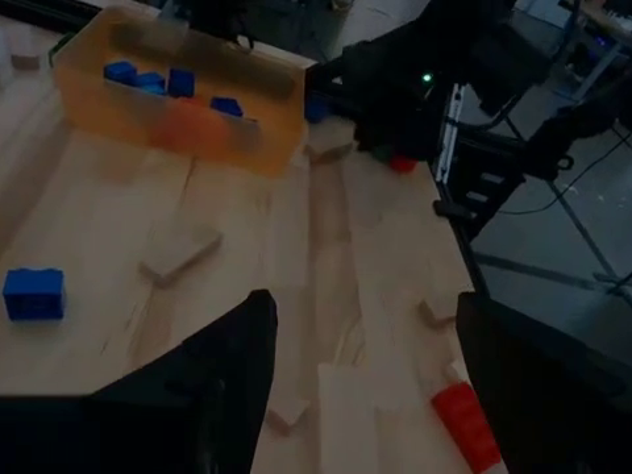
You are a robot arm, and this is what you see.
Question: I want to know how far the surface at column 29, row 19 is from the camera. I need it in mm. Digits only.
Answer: 576

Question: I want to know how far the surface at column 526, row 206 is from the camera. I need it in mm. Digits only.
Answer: 2551

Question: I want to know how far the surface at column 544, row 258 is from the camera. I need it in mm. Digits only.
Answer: 2209

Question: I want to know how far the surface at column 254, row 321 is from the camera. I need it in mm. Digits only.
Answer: 85

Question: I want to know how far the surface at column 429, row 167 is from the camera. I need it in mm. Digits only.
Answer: 657

